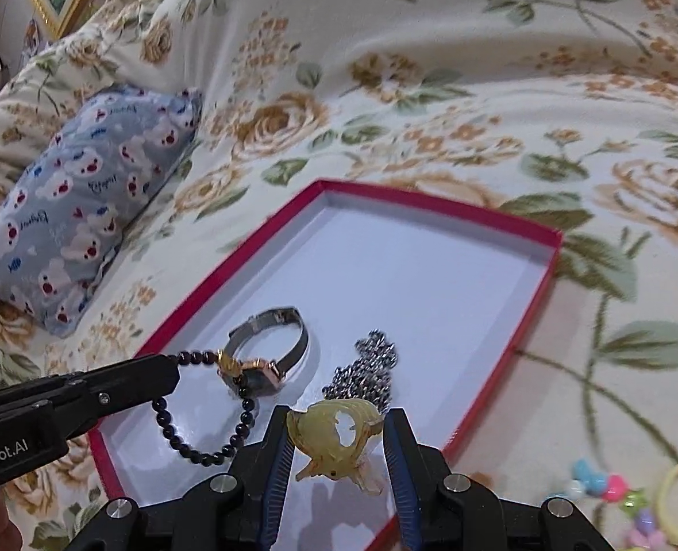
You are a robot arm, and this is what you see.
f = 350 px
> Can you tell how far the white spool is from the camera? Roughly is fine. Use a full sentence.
I can't see the white spool here.
> From where the camera is, is the spot at pixel (598, 362) the more distant one compared to the blue bear-print pillow? (Y/N)
N
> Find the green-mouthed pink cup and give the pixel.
No green-mouthed pink cup in view, so I can't say.
